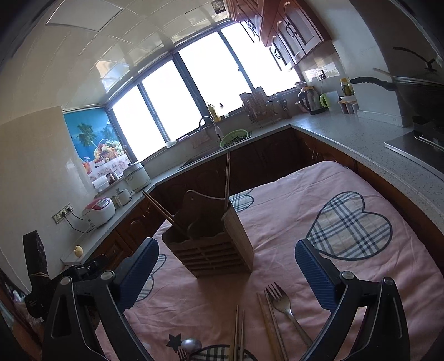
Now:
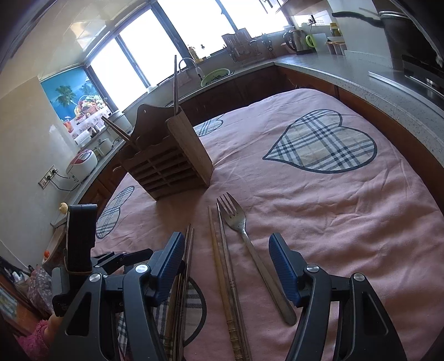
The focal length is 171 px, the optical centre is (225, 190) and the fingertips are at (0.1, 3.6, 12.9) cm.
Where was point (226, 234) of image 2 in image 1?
[275, 315]
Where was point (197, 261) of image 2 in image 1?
[251, 337]
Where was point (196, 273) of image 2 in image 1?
[251, 346]
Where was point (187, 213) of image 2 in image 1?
[235, 296]
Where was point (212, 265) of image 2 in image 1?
[266, 340]
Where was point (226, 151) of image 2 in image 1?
[264, 236]
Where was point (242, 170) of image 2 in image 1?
[282, 259]
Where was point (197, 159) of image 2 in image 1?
[244, 249]
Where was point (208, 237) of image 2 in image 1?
[259, 317]
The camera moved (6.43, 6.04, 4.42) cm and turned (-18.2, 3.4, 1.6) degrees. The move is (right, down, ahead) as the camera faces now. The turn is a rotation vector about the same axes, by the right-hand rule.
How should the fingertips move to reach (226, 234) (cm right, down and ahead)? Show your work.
In image 1: (275, 315)
Lens distortion: too large to triangulate
Estimated depth ≈ 20.5 cm
Right of the camera = (x − centre x) × depth ÷ focal length = (226 − 225) × 20.5 ÷ 171 = 0.1 cm
Down from the camera = (y − centre y) × depth ÷ focal length = (234 − 190) × 20.5 ÷ 171 = 5.3 cm
Offset = (right, down, depth) − fingertips = (0.1, 5.3, 20.5) − (0.1, 3.6, 12.9) = (0.0, 1.7, 7.6) cm
Between the fingers? no
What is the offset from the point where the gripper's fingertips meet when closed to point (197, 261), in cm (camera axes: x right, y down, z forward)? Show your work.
In image 1: (251, 337)
Lens distortion: too large to triangulate
Estimated depth ≈ 19.4 cm
Right of the camera ≈ -3.4 cm
Down from the camera ≈ 8.7 cm
Offset = (right, down, depth) − fingertips = (-3.4, 8.7, 19.4) − (0.1, 3.6, 12.9) = (-3.5, 5.1, 6.5) cm
Between the fingers? no
